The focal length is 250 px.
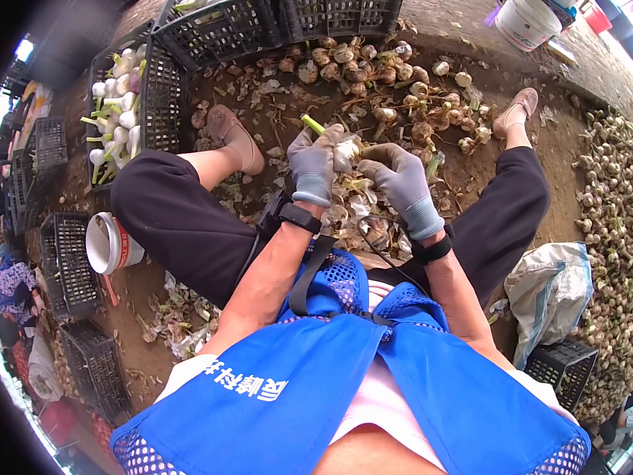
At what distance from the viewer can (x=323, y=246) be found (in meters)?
0.38

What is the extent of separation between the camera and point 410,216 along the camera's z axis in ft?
0.97

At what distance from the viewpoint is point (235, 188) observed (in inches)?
27.09

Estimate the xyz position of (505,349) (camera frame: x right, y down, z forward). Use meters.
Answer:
(0.669, 0.416, 0.619)

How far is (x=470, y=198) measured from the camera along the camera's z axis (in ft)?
2.00

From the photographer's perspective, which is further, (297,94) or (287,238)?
(297,94)

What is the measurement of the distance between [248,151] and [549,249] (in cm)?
99.1

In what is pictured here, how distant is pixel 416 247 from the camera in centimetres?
32.1

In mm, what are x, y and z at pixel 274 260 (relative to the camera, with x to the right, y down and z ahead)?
(-56, 31, 322)

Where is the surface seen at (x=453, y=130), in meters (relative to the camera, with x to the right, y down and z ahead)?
(0.387, -0.311, 0.577)

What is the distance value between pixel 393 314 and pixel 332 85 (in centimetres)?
59.7

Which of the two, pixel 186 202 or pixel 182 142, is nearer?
pixel 186 202

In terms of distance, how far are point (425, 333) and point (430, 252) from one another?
0.439 feet

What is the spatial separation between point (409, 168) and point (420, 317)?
0.19 meters

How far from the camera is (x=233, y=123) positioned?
0.57 metres

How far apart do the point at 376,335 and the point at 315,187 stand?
219mm

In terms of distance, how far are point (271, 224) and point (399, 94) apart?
0.54 metres

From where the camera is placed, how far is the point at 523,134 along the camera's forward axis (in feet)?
1.44

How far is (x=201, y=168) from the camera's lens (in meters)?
0.39

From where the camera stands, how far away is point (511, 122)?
0.48 m
